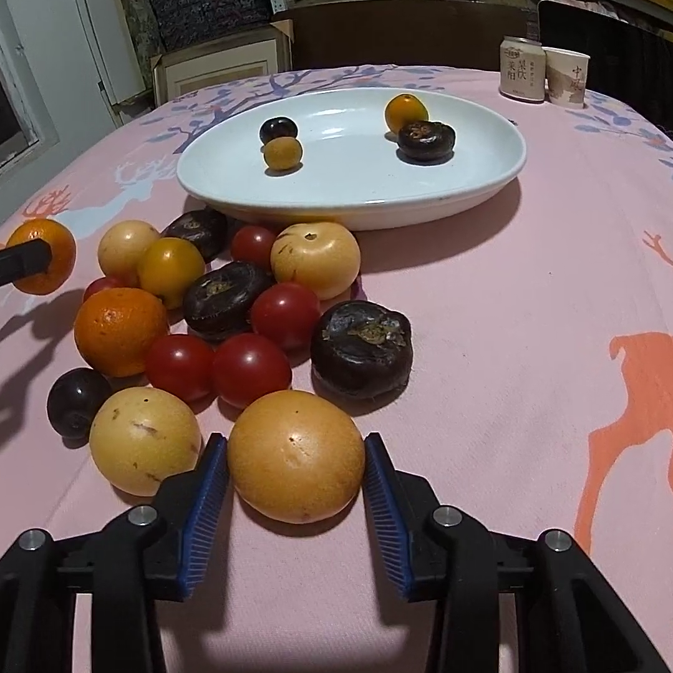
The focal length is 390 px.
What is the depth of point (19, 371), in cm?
19.4
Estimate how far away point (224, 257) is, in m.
0.223
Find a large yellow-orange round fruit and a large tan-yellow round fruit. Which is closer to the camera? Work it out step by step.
Large yellow-orange round fruit: pixel (119, 322), depth ≈ 15.3 cm
Large tan-yellow round fruit: pixel (295, 451), depth ≈ 10.5 cm
Compare the depths: 10.5 < 15.3
Answer: large tan-yellow round fruit
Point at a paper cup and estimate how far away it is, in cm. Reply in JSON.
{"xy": [566, 72], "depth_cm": 31.0}
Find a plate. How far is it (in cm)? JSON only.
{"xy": [351, 179], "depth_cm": 24.6}
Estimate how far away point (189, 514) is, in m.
0.077
